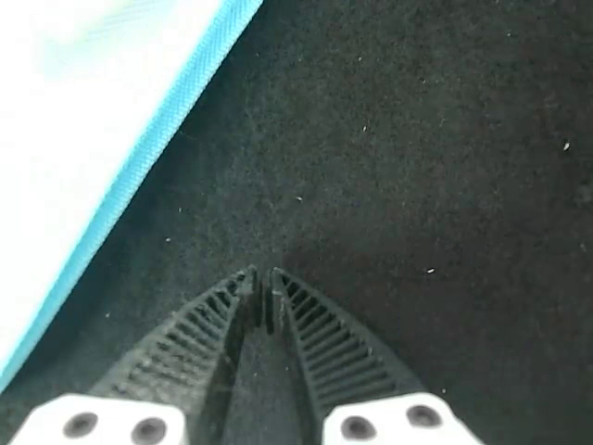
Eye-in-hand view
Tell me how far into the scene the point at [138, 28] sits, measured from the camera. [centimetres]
15.3
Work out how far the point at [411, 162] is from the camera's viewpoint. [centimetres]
14.4
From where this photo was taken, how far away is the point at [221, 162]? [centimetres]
15.1
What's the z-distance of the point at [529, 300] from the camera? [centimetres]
13.8
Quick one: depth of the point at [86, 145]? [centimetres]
15.7
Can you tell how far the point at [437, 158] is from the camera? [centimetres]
14.3
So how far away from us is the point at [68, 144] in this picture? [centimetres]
15.7
